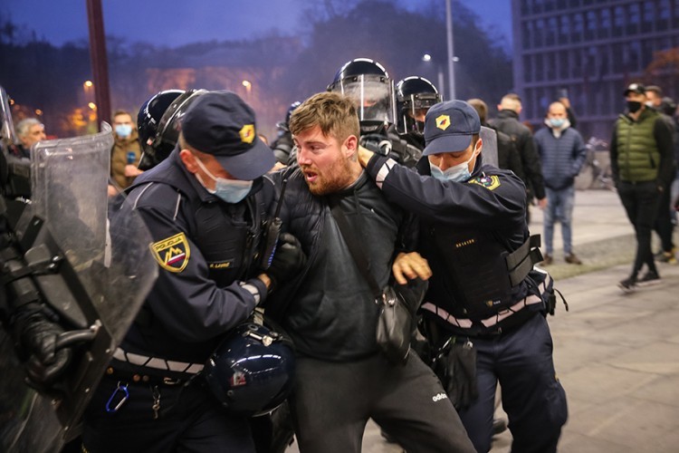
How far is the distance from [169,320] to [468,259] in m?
1.24

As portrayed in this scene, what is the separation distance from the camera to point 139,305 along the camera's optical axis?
1.92 m

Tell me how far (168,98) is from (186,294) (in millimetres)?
1204

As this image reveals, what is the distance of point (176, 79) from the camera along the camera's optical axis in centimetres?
2422

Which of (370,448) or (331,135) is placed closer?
(331,135)

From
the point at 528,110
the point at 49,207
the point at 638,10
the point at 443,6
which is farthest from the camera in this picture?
the point at 528,110

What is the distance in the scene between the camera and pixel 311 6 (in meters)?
29.8

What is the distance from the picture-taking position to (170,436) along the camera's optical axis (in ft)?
8.23

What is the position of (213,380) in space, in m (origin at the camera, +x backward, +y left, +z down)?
(-2.41, 0.38, 0.47)

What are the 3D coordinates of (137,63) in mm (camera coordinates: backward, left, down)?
(-26141, 6664, -5352)

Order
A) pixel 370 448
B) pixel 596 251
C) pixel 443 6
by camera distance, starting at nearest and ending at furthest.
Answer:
pixel 370 448 < pixel 596 251 < pixel 443 6

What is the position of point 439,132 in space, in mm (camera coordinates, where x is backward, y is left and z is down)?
(-3074, -387, -363)

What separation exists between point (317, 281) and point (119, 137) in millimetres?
5469

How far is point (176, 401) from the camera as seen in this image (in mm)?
2490

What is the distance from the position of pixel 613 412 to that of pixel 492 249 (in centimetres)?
209

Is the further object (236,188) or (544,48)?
(544,48)

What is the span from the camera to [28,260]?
6.82 feet

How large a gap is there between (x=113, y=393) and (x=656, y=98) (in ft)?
28.7

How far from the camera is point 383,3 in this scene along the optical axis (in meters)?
31.2

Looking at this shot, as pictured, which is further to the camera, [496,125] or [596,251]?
[596,251]

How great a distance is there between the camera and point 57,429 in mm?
1894

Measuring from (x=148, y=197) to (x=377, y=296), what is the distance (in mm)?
873

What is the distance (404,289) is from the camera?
2848 mm
